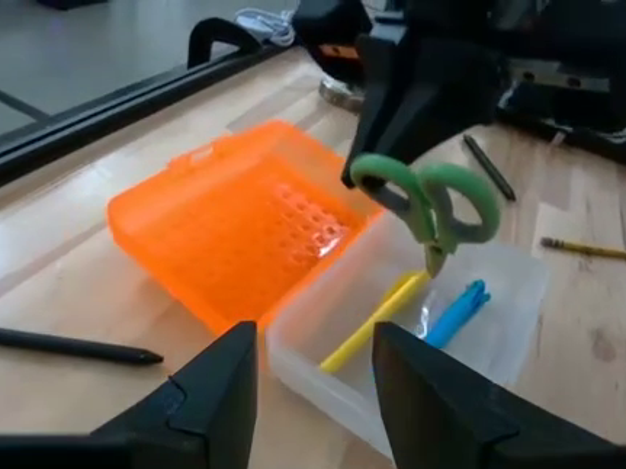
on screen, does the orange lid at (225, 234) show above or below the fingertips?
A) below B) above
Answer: B)
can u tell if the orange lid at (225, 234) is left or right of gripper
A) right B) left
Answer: B)
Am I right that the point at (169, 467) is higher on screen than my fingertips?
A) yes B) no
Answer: B)
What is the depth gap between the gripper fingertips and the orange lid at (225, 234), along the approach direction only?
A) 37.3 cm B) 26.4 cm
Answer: B)
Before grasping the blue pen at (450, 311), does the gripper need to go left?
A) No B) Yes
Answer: A)
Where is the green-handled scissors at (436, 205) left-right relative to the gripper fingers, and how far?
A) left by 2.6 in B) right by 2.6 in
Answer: B)
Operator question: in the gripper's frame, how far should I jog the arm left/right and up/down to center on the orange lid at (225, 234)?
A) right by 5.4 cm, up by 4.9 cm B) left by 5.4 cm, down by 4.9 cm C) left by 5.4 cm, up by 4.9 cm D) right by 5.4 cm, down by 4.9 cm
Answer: B)
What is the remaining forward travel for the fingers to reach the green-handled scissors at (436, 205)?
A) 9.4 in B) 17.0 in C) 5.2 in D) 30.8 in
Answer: C)
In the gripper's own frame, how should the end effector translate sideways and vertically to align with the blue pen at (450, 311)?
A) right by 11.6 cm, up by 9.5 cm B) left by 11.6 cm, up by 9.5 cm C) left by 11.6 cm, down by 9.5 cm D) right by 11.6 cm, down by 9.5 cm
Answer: D)
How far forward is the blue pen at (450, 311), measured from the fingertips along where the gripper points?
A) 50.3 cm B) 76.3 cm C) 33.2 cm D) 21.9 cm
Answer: D)
